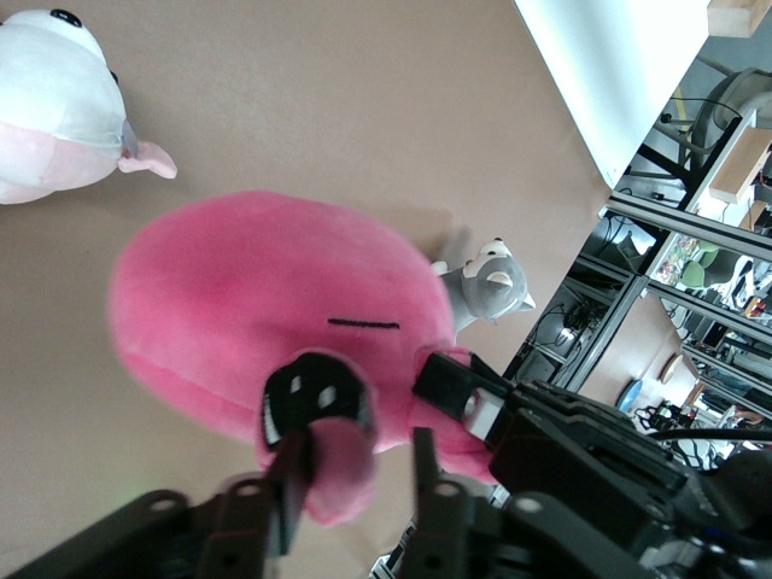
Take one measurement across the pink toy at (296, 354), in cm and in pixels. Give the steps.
Real size ≈ 15.4 cm
Endpoints: (155, 393), (451, 312)
Size in the image = √((451 - 155)² + (393 - 312)²) = 307 px
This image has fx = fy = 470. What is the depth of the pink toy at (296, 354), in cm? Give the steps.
Distance from the camera = focal length · real size / size in the image = 470 · 15.4 / 307 = 23.6 cm
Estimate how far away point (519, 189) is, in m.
0.89
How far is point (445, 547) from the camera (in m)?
0.09
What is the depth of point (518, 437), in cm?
20.8
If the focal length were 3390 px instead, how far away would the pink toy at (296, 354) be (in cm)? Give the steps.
Distance from the camera = focal length · real size / size in the image = 3390 · 15.4 / 307 = 170.1 cm
